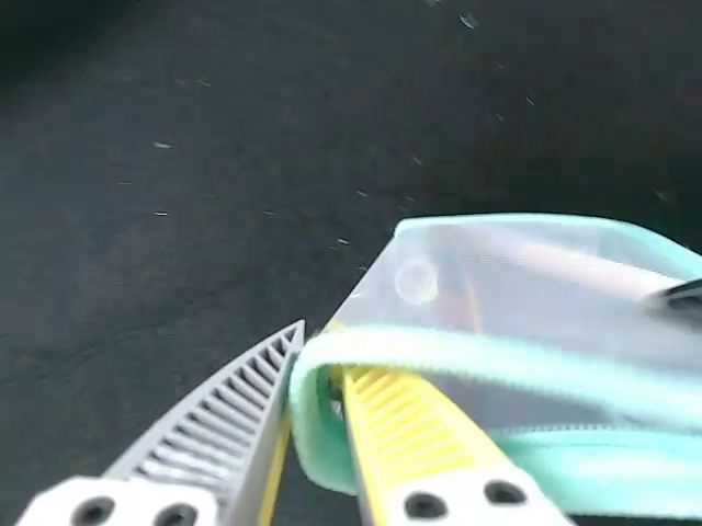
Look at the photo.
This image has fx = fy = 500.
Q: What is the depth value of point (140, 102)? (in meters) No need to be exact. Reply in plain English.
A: The distance from the camera to point (140, 102) is 0.37 meters.
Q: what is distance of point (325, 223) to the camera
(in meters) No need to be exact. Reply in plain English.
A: The estimated depth of point (325, 223) from the camera is 0.33 meters.
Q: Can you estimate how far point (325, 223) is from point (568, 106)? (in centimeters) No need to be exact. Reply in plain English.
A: Point (568, 106) and point (325, 223) sit about 18 centimeters from each other.
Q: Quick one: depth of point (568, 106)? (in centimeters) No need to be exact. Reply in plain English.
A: Looking through the camera, point (568, 106) is about 33 centimeters away.
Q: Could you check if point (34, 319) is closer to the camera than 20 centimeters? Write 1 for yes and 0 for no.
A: 0
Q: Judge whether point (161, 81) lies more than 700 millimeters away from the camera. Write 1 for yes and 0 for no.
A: 0
